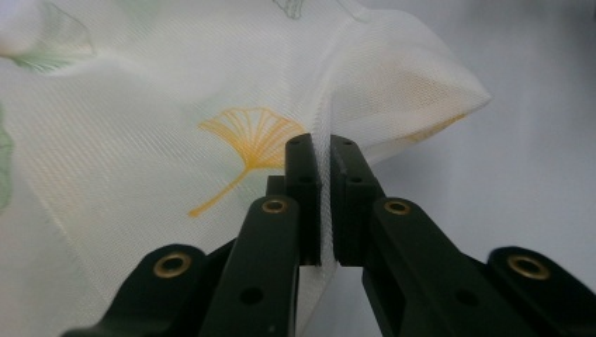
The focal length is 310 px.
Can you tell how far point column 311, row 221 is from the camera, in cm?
It's about 8.6 cm away.
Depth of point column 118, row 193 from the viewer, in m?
0.123 m.
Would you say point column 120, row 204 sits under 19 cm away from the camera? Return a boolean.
true
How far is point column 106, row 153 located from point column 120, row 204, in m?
Roughly 0.025 m in a straight line.
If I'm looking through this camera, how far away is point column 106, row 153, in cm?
About 12.9 cm from the camera.
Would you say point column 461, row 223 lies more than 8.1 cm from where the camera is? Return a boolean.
true
